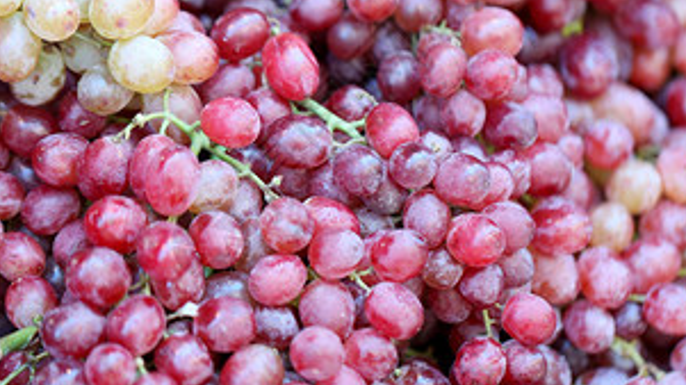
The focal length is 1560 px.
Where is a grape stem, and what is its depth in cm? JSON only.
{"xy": [203, 144], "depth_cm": 45.6}
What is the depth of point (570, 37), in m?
0.55
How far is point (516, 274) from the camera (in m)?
0.47
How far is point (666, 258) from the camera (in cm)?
50.7
